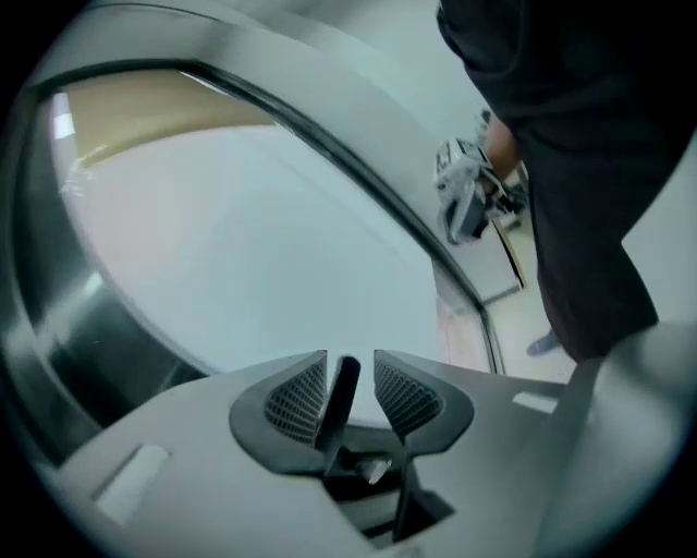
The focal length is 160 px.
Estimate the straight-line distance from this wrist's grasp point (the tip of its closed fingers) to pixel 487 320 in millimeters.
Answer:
1242

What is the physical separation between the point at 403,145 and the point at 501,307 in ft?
3.725

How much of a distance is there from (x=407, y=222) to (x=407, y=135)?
349mm

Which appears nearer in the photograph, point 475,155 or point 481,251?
point 475,155

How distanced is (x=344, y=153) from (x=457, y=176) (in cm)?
51.4

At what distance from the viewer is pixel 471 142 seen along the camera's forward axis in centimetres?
16.6

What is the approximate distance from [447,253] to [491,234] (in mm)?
249

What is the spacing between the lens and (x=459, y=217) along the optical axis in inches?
7.52

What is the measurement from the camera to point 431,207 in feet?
2.137

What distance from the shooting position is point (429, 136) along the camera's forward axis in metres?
0.468

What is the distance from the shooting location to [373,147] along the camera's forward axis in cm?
53.4

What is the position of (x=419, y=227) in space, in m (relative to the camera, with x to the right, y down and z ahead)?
(0.307, -0.221, 0.677)

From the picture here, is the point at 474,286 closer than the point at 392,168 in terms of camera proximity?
No

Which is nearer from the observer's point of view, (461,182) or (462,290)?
(461,182)

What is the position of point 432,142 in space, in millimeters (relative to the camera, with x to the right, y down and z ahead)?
(312, -510, 479)

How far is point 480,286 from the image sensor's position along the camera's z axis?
862 mm

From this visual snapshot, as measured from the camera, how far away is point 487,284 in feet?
2.778

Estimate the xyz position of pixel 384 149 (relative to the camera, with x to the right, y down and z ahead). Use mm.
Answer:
(134, -490, 533)

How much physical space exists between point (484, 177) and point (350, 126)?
1.856ft

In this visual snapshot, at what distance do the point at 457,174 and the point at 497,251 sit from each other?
0.784 m

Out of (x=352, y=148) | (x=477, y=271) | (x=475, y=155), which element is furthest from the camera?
(x=477, y=271)

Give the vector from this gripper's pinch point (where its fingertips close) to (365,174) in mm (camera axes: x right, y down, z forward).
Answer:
(52, -457, 476)

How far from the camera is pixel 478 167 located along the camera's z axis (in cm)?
16.4

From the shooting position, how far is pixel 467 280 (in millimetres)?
840

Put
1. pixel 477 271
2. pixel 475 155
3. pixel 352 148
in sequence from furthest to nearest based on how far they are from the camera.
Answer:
pixel 477 271 > pixel 352 148 > pixel 475 155

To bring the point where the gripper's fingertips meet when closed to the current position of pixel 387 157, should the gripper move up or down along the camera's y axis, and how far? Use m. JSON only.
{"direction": "up", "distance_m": 0.520}
